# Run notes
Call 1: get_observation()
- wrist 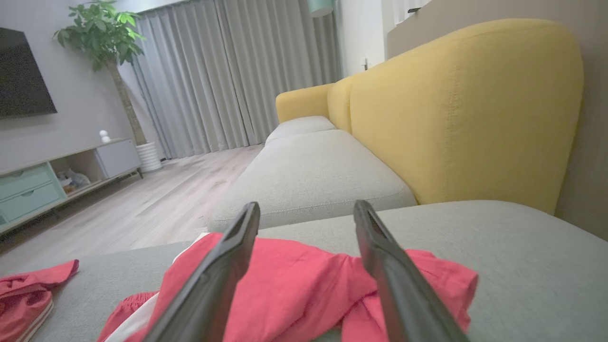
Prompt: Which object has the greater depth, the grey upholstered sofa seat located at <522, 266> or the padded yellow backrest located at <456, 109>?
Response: The padded yellow backrest

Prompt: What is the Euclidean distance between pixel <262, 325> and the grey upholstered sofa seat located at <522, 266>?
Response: 28.7 centimetres

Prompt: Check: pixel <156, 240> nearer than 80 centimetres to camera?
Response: No

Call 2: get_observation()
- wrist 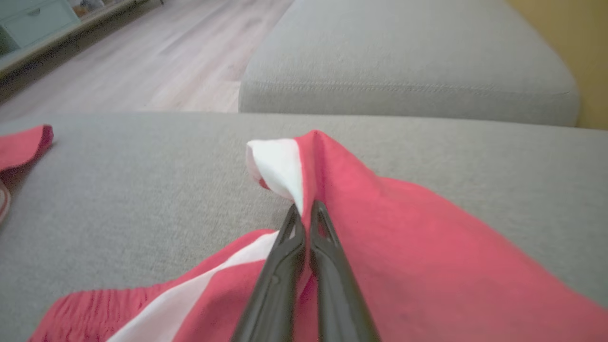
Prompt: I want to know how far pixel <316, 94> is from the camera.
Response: 37.8 centimetres

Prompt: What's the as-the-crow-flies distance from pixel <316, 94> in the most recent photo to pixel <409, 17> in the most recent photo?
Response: 22.9 centimetres

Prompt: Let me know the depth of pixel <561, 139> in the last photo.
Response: 19.6 centimetres

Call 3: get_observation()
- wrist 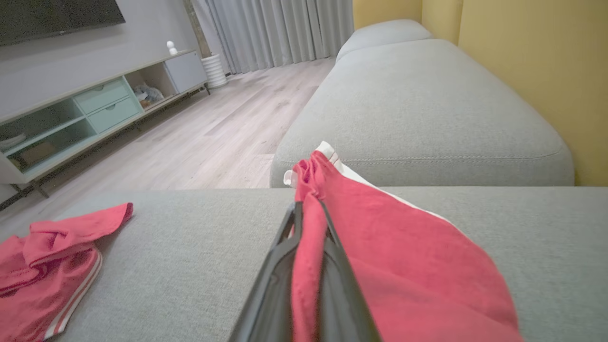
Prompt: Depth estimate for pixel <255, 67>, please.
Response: 350.2 centimetres

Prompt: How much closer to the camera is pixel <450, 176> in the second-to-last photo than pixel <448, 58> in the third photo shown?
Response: 57.6 centimetres

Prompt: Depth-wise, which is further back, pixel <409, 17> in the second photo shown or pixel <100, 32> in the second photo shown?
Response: Pixel <100, 32> in the second photo shown

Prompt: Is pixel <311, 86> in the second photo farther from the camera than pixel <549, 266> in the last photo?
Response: Yes

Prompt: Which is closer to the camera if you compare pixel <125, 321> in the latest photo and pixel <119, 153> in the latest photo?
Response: Pixel <125, 321> in the latest photo

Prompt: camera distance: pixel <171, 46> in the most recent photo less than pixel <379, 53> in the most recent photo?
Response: No

